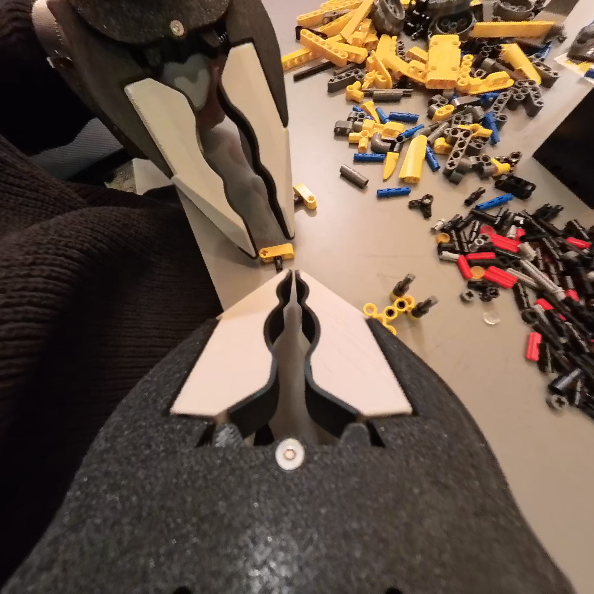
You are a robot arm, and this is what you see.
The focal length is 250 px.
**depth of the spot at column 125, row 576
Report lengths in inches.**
The depth is 1.5 in.

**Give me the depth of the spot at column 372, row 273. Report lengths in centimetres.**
About 16.8 cm.

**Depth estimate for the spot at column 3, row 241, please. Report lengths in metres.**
Its depth is about 0.115 m.

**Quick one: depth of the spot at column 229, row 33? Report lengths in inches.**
Maybe 4.9 in.

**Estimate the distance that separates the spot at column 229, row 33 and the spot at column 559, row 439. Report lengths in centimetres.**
Roughly 26.4 cm.

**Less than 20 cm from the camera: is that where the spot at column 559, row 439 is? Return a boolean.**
true

